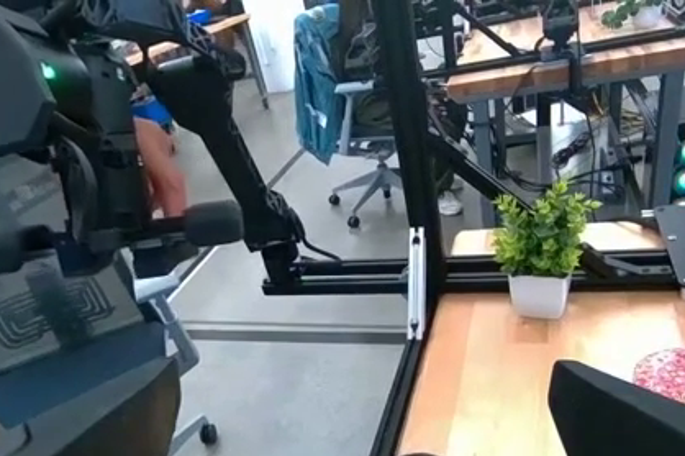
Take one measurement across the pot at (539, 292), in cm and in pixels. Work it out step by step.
Actual span ≈ 6.4 cm
Opposite edges: (511, 296), (566, 299)
Span in the image = √((566 − 511)² + (299 − 296)²) = 55 px
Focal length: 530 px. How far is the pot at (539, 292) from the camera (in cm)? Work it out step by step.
Depth = focal length × actual span / span in the image = 530 × 6.4 / 55 = 61.7 cm
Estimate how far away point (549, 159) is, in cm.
254.8
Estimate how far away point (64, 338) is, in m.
1.459
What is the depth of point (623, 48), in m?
1.668
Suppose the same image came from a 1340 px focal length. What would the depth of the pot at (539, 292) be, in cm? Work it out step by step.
Depth = focal length × actual span / span in the image = 1340 × 6.4 / 55 = 155.9 cm
